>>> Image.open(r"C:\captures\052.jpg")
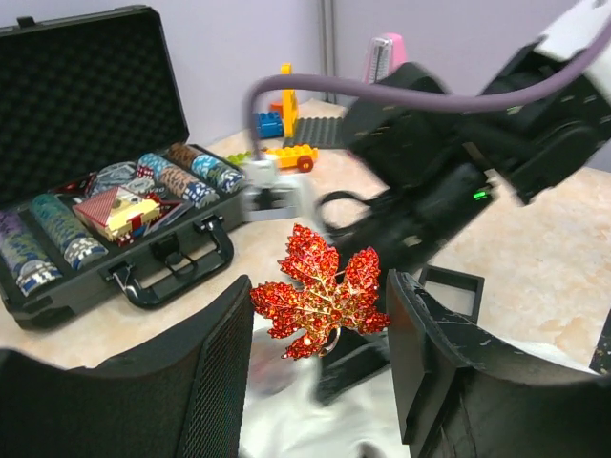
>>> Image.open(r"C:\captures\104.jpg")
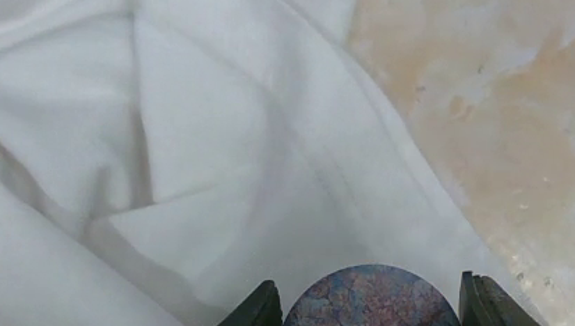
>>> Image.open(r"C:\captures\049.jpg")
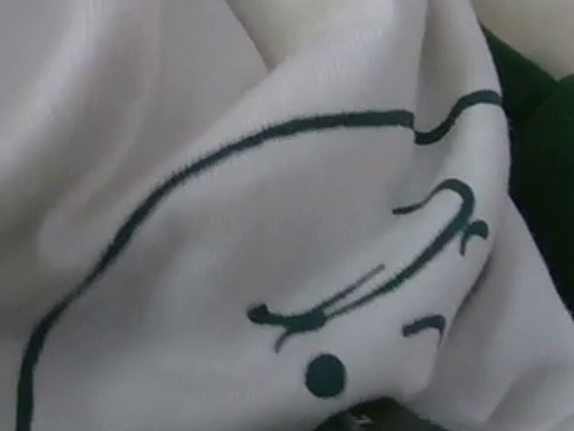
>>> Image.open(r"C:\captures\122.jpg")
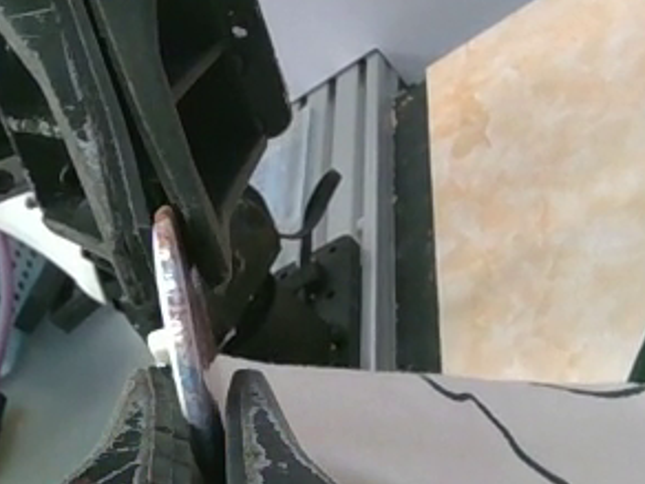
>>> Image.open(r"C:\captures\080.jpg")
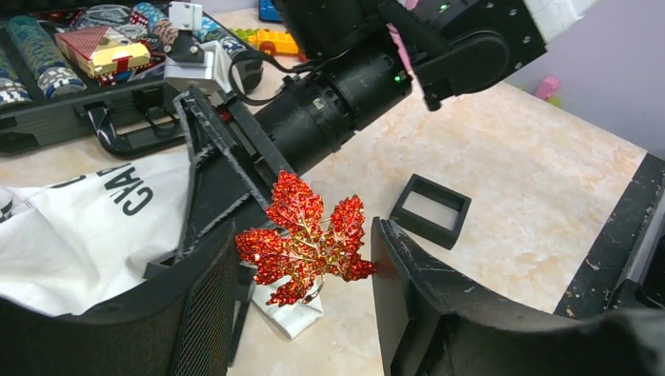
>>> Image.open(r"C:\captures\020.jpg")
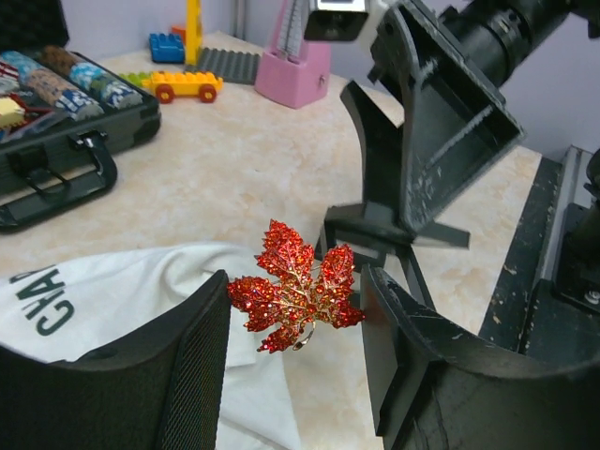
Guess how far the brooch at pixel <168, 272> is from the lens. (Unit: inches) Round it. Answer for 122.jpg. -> approx. 5 inches
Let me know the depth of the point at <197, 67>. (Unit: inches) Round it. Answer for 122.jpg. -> approx. 8 inches
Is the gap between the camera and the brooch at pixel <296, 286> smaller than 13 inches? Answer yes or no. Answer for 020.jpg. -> yes
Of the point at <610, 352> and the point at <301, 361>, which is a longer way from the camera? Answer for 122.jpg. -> the point at <301, 361>
